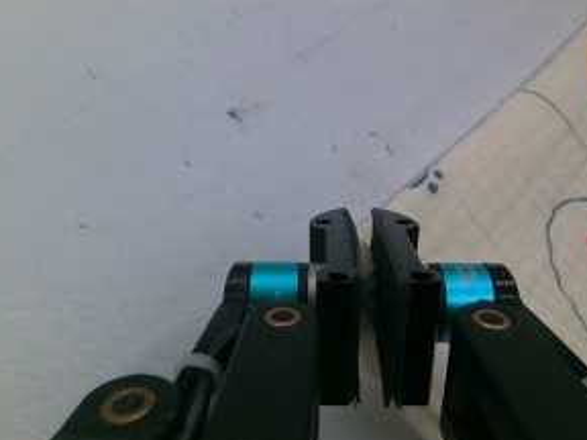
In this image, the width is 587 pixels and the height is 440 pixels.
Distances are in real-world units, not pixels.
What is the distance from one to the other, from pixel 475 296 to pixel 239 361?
0.04 m

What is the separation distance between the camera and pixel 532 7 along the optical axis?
0.688 feet

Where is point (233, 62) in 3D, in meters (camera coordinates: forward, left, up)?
(0.180, 0.024, 0.064)

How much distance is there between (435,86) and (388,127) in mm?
32

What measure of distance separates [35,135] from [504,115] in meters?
0.17

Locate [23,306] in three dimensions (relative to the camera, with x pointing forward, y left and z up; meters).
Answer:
(0.128, 0.076, -0.025)

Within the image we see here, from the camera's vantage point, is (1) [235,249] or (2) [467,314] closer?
(2) [467,314]

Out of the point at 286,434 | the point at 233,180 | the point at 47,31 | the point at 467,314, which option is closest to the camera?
the point at 286,434

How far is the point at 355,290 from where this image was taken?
78mm

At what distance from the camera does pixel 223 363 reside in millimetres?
71

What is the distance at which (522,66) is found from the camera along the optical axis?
0.618 ft

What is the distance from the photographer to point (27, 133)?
0.16m

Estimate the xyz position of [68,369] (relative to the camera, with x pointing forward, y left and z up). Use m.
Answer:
(0.121, 0.060, -0.040)

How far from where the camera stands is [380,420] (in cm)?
11.5

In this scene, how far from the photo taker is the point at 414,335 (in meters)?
0.08

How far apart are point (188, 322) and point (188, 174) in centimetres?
5.2

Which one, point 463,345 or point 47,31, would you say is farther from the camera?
point 47,31

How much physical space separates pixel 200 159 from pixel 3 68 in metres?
0.09

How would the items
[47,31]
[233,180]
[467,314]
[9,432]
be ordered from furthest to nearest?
[47,31], [233,180], [9,432], [467,314]

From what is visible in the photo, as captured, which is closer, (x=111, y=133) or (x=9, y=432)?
(x=9, y=432)

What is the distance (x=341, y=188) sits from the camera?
0.15 m

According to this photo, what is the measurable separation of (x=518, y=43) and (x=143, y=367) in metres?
0.20

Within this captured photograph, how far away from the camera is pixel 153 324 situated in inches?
5.02
